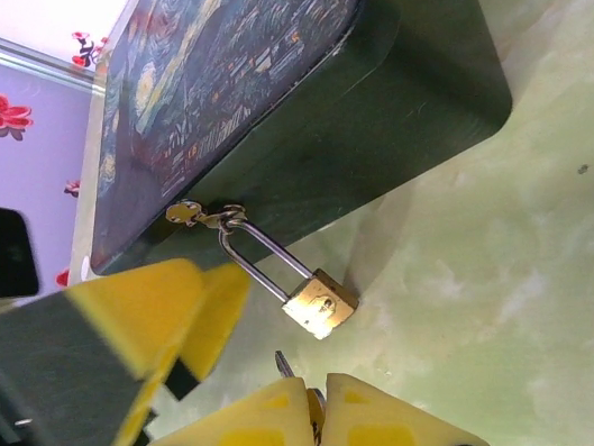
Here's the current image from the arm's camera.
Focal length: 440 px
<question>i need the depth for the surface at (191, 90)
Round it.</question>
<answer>19 cm</answer>
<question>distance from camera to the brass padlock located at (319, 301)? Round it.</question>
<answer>20 cm</answer>
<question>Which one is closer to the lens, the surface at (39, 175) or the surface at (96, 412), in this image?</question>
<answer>the surface at (96, 412)</answer>
